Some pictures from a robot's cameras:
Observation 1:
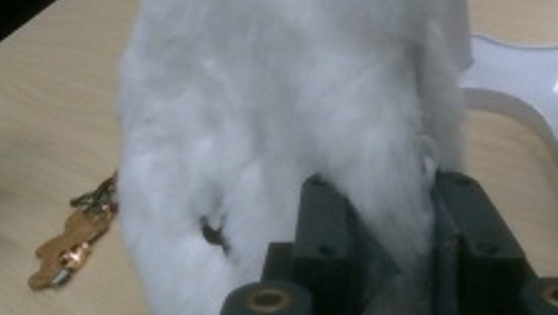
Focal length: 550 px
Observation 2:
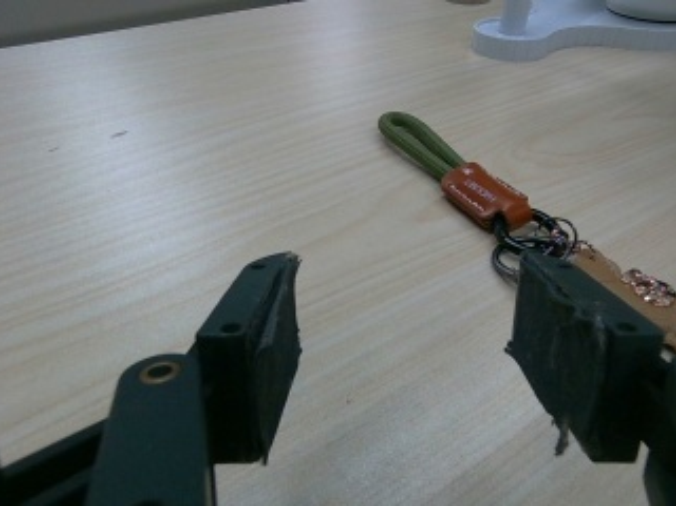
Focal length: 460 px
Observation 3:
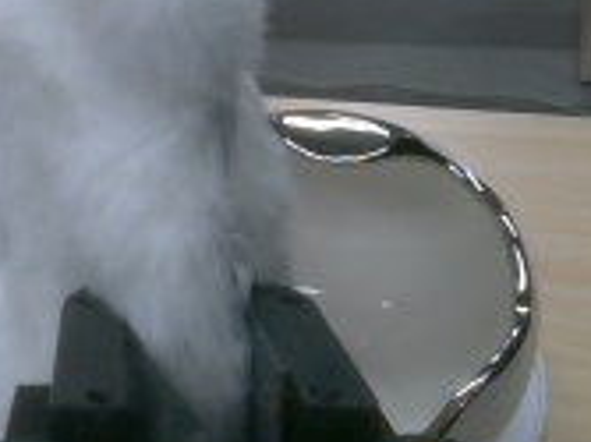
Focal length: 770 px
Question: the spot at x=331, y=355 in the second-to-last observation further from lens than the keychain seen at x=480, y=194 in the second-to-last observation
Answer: No.

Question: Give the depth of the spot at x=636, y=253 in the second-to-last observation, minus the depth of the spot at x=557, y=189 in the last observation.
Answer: -245 millimetres.

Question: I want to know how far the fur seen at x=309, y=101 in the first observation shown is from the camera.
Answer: 95 millimetres.

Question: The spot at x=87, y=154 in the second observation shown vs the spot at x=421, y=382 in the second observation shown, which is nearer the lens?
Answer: The spot at x=421, y=382 in the second observation shown.

